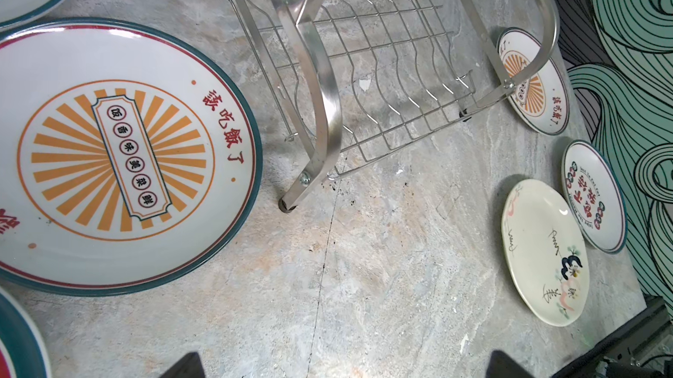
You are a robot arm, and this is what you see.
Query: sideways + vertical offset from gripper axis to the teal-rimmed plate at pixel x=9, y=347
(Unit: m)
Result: 0.199 m left, 0.066 m down
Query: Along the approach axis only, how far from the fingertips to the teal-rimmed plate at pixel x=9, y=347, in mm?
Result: 60 mm
